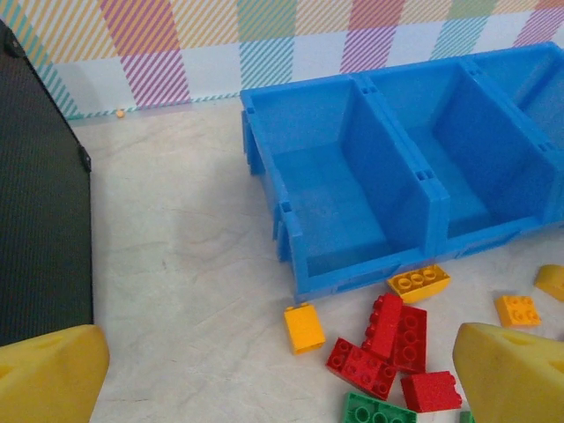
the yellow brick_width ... 0.034 m
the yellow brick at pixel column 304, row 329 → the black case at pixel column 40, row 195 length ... 0.270 m
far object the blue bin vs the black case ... The blue bin
